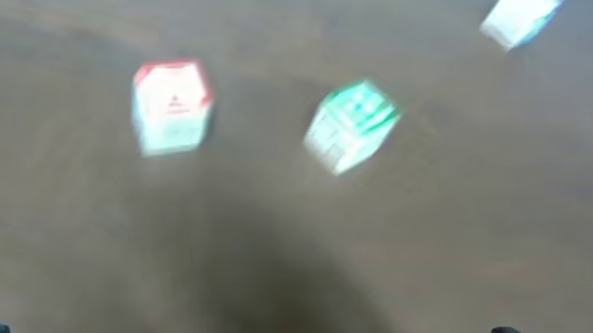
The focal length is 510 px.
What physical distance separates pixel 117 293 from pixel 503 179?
225mm

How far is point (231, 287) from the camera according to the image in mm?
218

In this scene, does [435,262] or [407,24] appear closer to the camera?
[435,262]

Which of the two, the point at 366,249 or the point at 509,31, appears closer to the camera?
the point at 366,249

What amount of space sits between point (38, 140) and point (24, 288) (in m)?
0.076

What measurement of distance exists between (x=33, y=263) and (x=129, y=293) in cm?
4.2

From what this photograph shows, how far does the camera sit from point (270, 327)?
0.213m

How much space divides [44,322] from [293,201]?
12.6 centimetres

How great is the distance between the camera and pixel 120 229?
0.219 m

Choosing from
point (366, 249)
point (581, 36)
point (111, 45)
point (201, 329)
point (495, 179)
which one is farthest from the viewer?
point (581, 36)

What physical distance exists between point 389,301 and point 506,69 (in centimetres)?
21.9

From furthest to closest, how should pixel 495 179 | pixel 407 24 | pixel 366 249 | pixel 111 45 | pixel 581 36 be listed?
pixel 581 36 > pixel 407 24 > pixel 495 179 > pixel 111 45 > pixel 366 249

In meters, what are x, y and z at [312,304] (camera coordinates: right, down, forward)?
(0.006, 0.061, 0.225)

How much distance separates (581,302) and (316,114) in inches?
6.45

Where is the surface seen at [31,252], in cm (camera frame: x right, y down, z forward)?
(-11.1, 3.6, 20.1)

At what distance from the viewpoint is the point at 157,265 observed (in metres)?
0.214

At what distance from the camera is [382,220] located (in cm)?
26.4

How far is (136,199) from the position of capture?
230mm

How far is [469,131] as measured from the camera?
0.325 metres

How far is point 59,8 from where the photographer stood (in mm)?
291

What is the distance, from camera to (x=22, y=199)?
0.701 feet

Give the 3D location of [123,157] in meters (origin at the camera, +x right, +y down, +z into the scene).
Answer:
(-0.086, -0.004, 0.242)
